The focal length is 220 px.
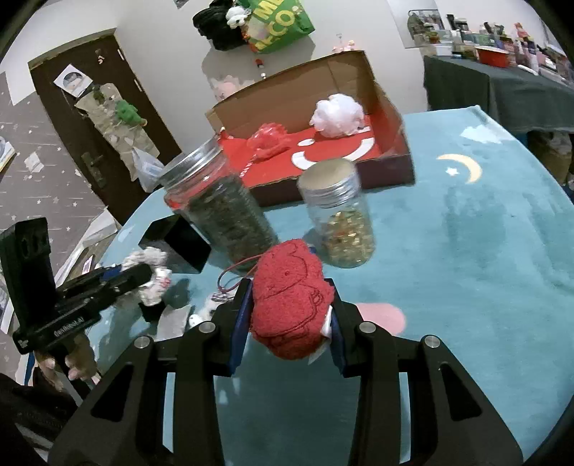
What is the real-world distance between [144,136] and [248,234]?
1570 mm

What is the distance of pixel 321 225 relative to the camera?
0.499 ft

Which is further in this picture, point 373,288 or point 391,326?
point 373,288

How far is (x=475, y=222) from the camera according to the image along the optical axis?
0.456ft

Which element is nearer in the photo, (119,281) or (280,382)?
(280,382)

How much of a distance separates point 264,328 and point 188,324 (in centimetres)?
14.4

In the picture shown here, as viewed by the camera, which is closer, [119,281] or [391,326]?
[391,326]

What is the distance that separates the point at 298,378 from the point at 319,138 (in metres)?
0.368

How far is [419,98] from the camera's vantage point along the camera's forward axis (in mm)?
925

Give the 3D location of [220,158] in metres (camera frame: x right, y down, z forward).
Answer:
(-0.048, -0.051, 0.153)

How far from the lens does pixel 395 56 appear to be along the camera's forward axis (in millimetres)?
797

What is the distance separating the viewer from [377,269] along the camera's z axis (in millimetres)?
159

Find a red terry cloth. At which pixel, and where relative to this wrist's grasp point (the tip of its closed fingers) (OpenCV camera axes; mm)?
(291,305), offset (1, -5, -41)

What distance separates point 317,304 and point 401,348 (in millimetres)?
40

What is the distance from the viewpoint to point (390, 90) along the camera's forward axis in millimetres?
953

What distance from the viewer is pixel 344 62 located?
0.314 metres

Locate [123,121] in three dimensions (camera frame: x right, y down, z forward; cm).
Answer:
(-107.6, -71.5, 105.8)

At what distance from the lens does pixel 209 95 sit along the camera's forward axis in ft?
4.014
